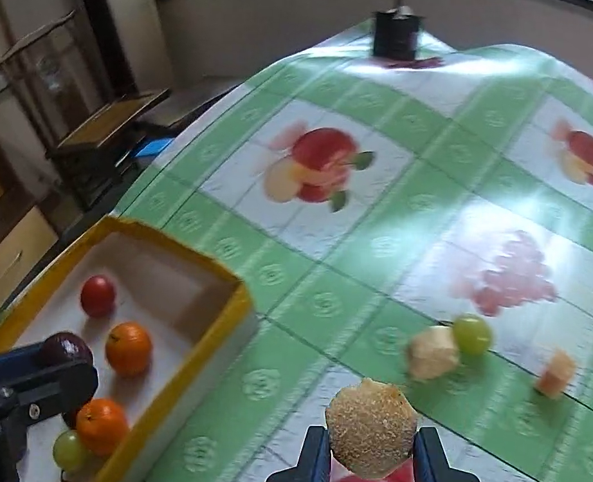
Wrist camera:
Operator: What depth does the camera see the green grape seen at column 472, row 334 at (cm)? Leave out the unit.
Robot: 20.8
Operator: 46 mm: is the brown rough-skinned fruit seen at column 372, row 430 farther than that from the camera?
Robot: yes
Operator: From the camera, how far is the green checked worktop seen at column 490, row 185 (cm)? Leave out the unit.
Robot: 32.2
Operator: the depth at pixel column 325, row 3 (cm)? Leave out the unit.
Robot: 128.4
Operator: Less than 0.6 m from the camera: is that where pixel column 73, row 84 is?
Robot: no
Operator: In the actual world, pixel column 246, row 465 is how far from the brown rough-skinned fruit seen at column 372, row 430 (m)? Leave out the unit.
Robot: 0.128
